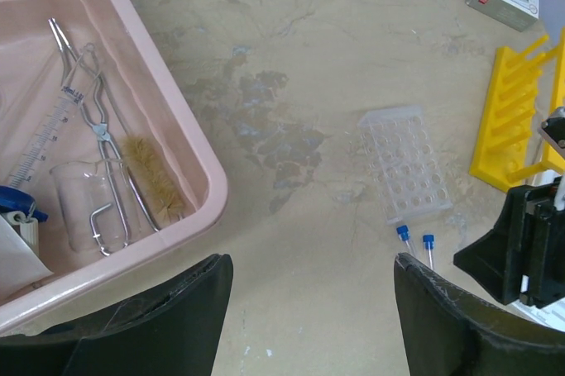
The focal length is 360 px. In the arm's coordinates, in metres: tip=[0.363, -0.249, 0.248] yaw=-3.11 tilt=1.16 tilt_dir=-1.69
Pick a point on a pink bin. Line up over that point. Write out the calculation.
Pink bin: pixel (14, 41)
Where the gripper would land: (248, 292)
Gap right in the image ≈ -0.236 m
Gap up in the image ≈ 0.224 m
Image right, in the arm's axes = (cos(yaw), sin(yaw)) = (cos(-3.11), sin(-3.11)) = (-1.000, -0.032)
Image up, in the arm's axes = (-sin(yaw), cos(yaw)) = (0.032, -1.000)
Move = gap right · image right + gap up · image up = -0.236 · (-1.000, -0.032) + 0.224 · (0.032, -1.000) = (0.243, -0.216) m
Goal = tip + move = (0.363, -0.249) + (0.243, -0.216) = (0.606, -0.465) m
Distance to move = √(0.243² + (-0.216)²) = 0.325 m
Lined up before the move (within 0.02 m)? 0.325 ≥ 0.02, so no
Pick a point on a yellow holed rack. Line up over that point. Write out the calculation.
Yellow holed rack: pixel (499, 167)
Where the gripper would land: (248, 292)
Gap right in the image ≈ 0.324 m
Gap up in the image ≈ 0.171 m
Image right, in the arm's axes = (cos(yaw), sin(yaw)) = (cos(-3.11), sin(-3.11)) = (-1.000, -0.032)
Image up, in the arm's axes = (-sin(yaw), cos(yaw)) = (0.032, -1.000)
Move = gap right · image right + gap up · image up = 0.324 · (-1.000, -0.032) + 0.171 · (0.032, -1.000) = (-0.319, -0.181) m
Goal = tip + move = (0.363, -0.249) + (-0.319, -0.181) = (0.044, -0.430) m
Distance to move = √((-0.319)² + (-0.181)²) = 0.367 m
Lined up before the move (within 0.02 m)? 0.367 ≥ 0.02, so no
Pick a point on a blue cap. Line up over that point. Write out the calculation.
Blue cap: pixel (9, 200)
Where the gripper would land: (248, 292)
Gap right in the image ≈ -0.188 m
Gap up in the image ≈ 0.060 m
Image right, in the arm's axes = (cos(yaw), sin(yaw)) = (cos(-3.11), sin(-3.11)) = (-1.000, -0.032)
Image up, in the arm's axes = (-sin(yaw), cos(yaw)) = (0.032, -1.000)
Move = gap right · image right + gap up · image up = -0.188 · (-1.000, -0.032) + 0.060 · (0.032, -1.000) = (0.190, -0.054) m
Goal = tip + move = (0.363, -0.249) + (0.190, -0.054) = (0.553, -0.303) m
Distance to move = √(0.190² + (-0.054)²) = 0.198 m
Lined up before the move (within 0.02 m)? 0.198 ≥ 0.02, so no
